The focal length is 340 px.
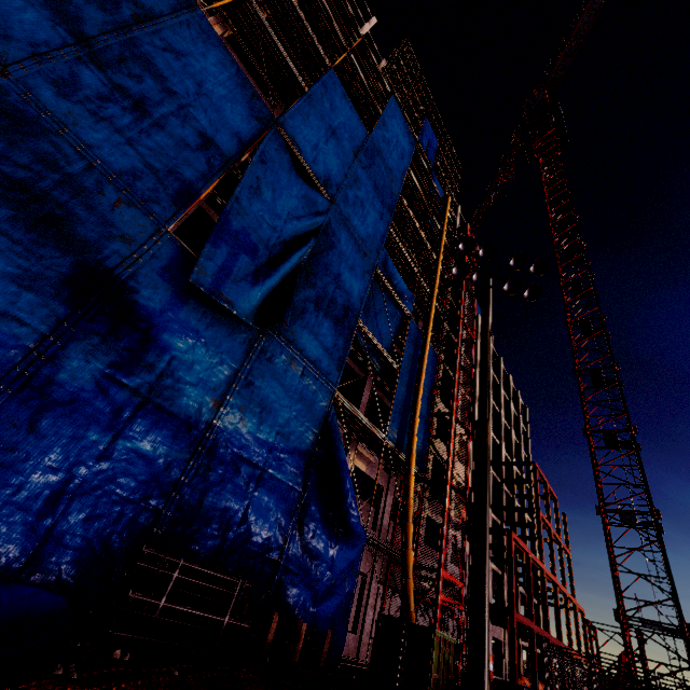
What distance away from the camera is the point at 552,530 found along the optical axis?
98.4ft

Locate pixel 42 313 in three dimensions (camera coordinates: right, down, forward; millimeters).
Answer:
(-6050, -636, 6902)

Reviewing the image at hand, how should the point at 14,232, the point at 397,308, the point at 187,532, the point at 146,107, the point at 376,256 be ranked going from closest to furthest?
the point at 14,232, the point at 187,532, the point at 146,107, the point at 376,256, the point at 397,308

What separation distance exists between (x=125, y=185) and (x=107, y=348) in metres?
4.24

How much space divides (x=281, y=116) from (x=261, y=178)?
4.19 m

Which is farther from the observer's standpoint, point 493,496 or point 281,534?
point 493,496

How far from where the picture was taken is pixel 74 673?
379 cm

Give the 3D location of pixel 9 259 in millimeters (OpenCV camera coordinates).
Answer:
(-6487, -1656, 6664)

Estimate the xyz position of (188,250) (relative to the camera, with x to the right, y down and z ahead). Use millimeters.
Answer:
(-4433, -2666, 9750)

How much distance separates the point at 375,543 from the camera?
15.0 m

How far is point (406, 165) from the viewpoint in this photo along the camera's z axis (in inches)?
997

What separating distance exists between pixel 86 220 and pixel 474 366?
111 feet

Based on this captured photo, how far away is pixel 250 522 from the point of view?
31.6 feet

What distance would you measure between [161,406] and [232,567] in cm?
459

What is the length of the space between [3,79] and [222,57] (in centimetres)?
757

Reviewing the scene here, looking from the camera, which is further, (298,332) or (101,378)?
(298,332)

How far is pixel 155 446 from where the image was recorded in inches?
318

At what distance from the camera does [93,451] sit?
7117 millimetres

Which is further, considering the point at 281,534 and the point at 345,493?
the point at 345,493

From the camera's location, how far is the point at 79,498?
679cm

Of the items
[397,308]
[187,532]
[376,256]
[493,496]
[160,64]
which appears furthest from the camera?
[493,496]

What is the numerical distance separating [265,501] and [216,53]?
49.8ft

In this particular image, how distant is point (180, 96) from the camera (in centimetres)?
1059
